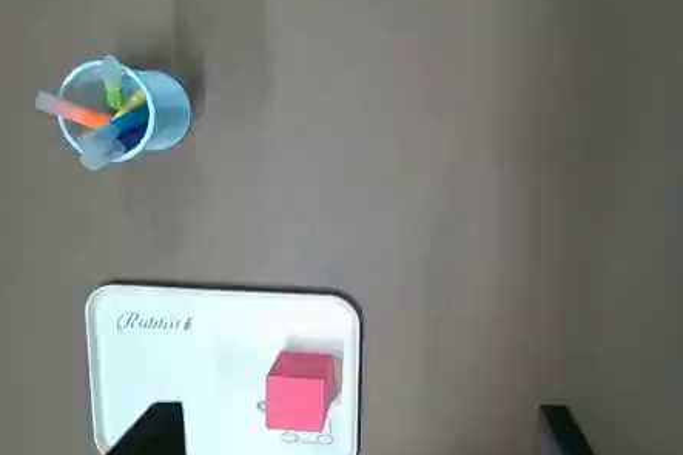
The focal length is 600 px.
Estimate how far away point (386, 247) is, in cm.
64.4
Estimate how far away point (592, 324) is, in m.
0.650
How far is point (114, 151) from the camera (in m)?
0.527
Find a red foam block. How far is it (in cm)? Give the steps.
Pixel: (302, 387)
Opposite edges: (297, 432), (305, 352)
Size in pixels = sqrt((305 - 297)**2 + (432 - 352)**2) = 80 px
Real size ~ 8.4 cm
Depth = focal length * real size / size in pixels = 600 * 8.4 / 80 = 63.0 cm
